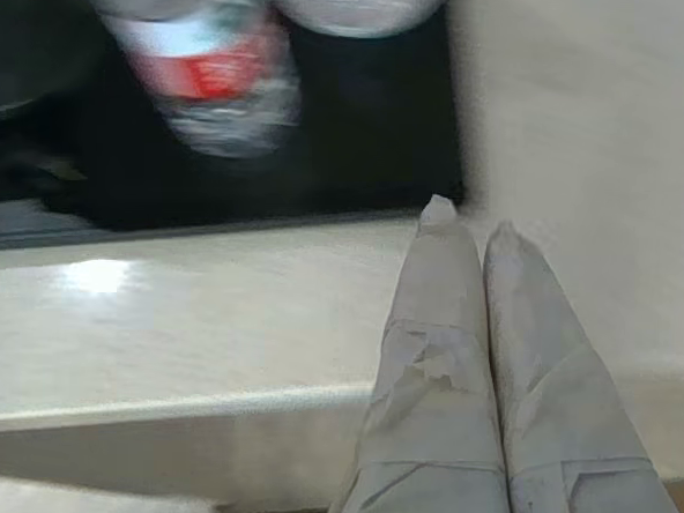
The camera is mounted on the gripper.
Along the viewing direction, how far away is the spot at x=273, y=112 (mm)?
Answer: 400 millimetres
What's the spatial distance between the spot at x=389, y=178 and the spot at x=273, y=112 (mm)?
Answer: 70 millimetres
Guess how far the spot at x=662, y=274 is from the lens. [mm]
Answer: 350 millimetres
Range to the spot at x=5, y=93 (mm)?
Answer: 434 millimetres
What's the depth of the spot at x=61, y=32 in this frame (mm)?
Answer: 430 millimetres
